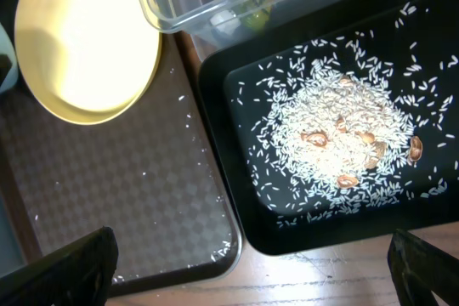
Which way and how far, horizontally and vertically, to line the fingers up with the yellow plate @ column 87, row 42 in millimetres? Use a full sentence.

Centering the claw on the yellow plate @ column 87, row 42 means moving it 183 millimeters to the left and 56 millimeters up.

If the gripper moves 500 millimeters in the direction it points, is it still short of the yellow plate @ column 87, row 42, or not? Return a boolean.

False

